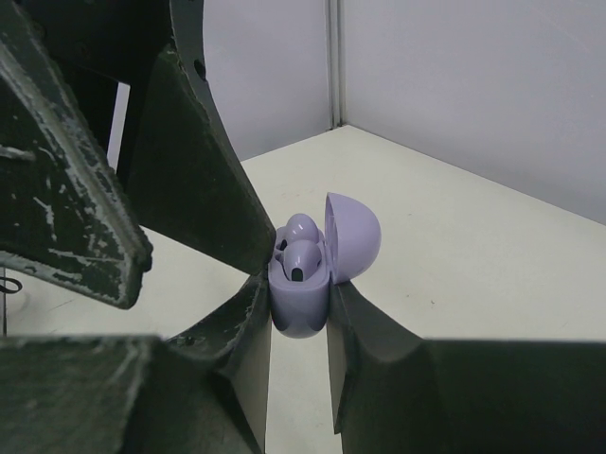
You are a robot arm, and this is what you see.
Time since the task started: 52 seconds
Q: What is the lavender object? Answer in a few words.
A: An open earbud case
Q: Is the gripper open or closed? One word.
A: Closed
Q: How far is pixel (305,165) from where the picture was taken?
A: 710 mm
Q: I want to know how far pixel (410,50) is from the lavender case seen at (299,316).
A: 696 mm
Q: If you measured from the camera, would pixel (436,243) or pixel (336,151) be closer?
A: pixel (436,243)
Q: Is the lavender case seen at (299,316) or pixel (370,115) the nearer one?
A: the lavender case seen at (299,316)
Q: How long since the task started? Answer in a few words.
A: 52 seconds
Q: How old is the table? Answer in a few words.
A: Can't tell from the photo
